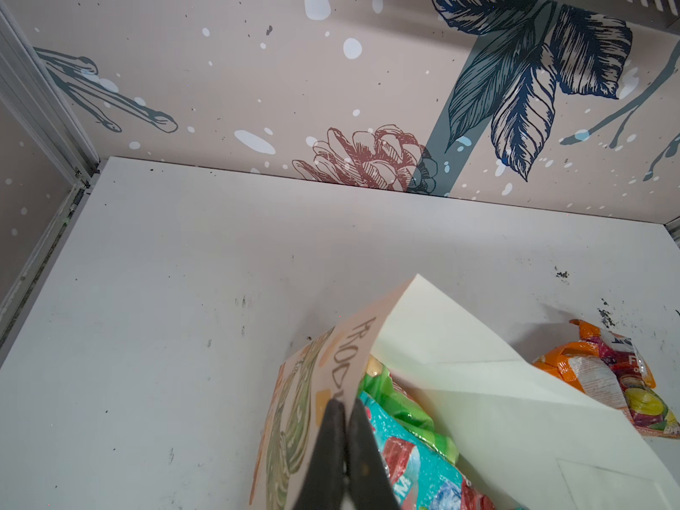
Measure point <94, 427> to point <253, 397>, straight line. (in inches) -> 6.1
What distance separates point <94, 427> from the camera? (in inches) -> 11.8
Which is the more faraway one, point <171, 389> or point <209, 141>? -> point <209, 141>
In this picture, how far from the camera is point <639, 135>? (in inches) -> 18.4
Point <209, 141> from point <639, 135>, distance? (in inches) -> 27.9
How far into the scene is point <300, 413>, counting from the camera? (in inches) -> 4.5
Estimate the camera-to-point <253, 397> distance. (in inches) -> 13.3
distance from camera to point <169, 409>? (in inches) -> 12.5
